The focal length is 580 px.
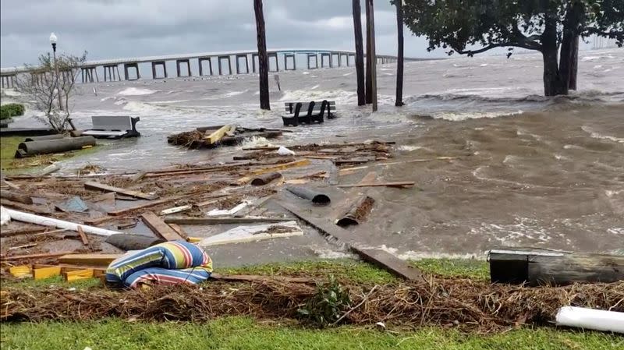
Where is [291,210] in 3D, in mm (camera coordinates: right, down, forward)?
(-305, 529, 8547)

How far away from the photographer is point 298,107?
948 inches

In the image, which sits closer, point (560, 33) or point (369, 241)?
point (369, 241)

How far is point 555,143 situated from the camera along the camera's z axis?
48.1 ft

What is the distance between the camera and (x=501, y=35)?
26578mm

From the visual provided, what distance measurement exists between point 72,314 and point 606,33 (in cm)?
2640

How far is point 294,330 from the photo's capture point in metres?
4.04

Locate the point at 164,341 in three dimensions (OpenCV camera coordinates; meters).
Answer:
(-0.98, 1.11, 3.87)

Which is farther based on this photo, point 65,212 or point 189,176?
point 189,176

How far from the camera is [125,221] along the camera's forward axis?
328 inches

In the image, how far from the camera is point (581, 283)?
453 cm

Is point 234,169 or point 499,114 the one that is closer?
point 234,169

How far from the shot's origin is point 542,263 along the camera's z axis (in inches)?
185

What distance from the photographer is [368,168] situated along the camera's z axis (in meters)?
12.1

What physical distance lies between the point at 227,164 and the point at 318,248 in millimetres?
7420

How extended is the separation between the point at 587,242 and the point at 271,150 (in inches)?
390

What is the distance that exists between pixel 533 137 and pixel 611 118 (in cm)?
522

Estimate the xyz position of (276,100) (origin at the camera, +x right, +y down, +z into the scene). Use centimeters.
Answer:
(-289, -604, 4719)

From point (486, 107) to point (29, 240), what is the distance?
24569 mm

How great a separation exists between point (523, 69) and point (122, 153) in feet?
162

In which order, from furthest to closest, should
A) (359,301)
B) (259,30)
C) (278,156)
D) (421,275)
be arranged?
(259,30)
(278,156)
(421,275)
(359,301)

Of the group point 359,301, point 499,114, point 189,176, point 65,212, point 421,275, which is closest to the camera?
point 359,301

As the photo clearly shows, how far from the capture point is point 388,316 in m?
4.19
